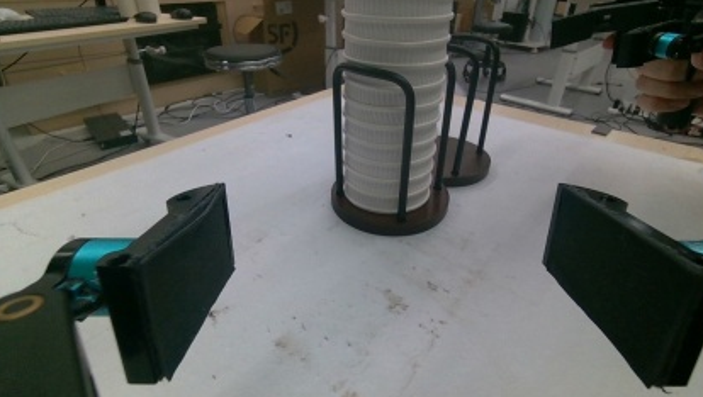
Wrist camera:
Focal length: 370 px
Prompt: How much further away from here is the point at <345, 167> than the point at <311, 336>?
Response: Approx. 9.8 centimetres

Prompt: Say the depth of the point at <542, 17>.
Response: Approx. 373.9 centimetres

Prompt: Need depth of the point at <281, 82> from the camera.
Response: Approx. 265.8 centimetres

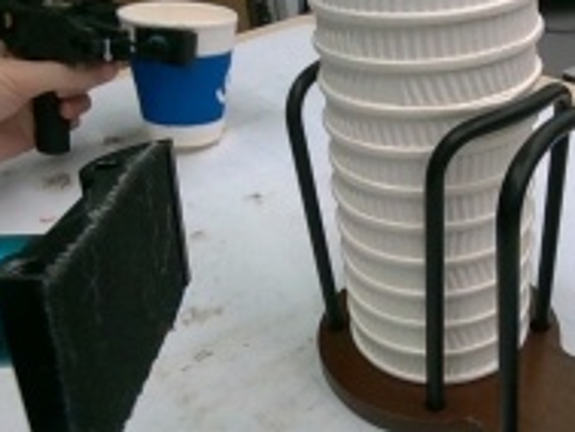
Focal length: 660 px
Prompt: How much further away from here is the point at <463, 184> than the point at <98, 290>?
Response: Approx. 13.1 centimetres

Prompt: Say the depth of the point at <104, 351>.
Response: Approx. 8.5 centimetres

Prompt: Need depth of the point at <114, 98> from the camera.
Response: Approx. 63.3 centimetres

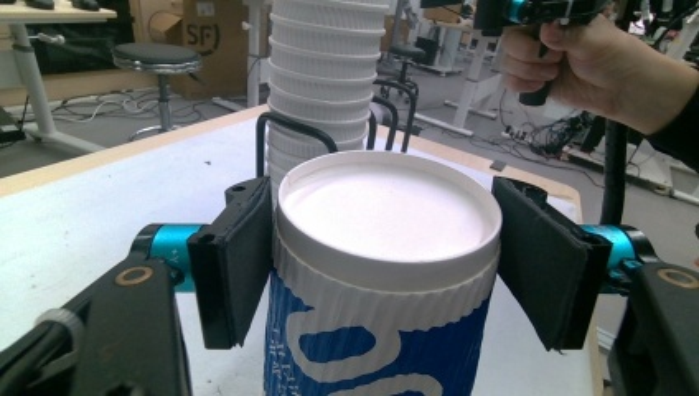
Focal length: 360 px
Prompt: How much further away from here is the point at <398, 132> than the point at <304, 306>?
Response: Approx. 60.0 centimetres

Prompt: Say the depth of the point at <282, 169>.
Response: Approx. 27.0 centimetres

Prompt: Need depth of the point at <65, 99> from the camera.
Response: Approx. 219.3 centimetres

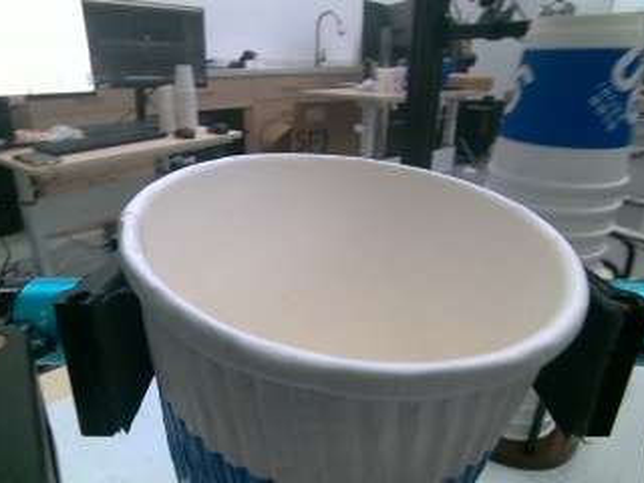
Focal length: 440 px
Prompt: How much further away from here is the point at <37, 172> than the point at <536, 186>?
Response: Approx. 86.5 centimetres

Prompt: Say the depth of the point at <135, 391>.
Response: Approx. 7.9 centimetres

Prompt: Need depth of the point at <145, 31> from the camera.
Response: Approx. 169.4 centimetres

